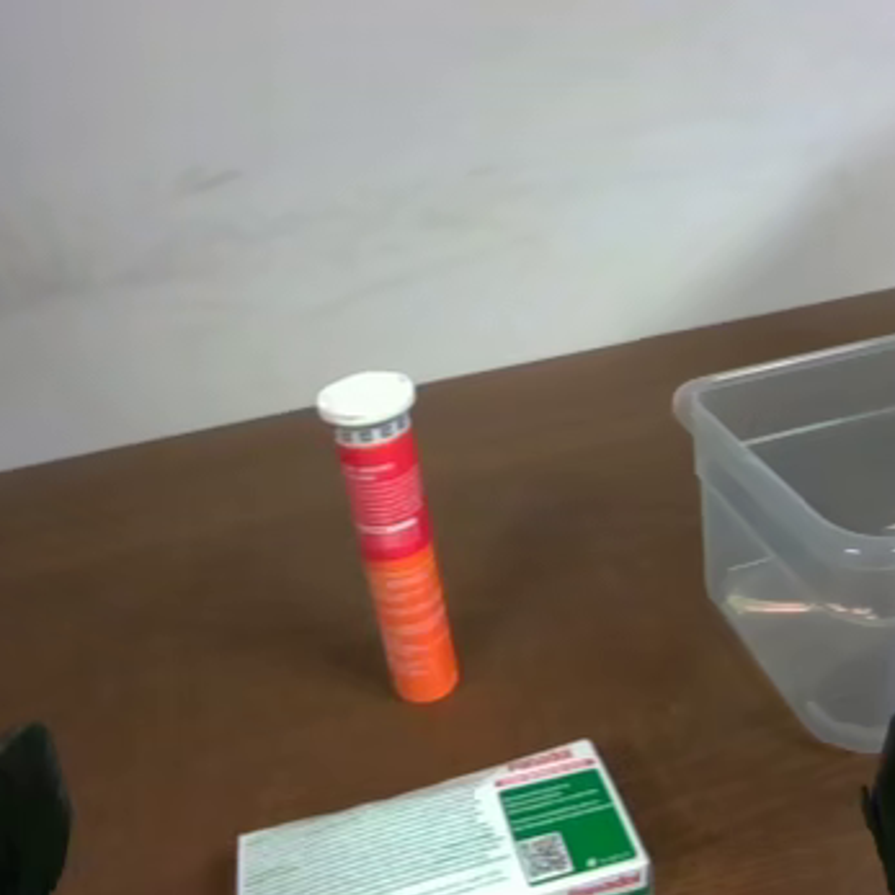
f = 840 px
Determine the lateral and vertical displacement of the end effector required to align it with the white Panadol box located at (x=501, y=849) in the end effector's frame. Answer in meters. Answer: 0.008 m right, then 0.143 m down
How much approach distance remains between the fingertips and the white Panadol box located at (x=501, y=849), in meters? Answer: 0.105 m
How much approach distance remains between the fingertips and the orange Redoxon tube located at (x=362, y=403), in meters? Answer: 0.195 m
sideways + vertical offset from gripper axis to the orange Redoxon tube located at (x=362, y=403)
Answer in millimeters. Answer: 39 mm left, then 34 mm down
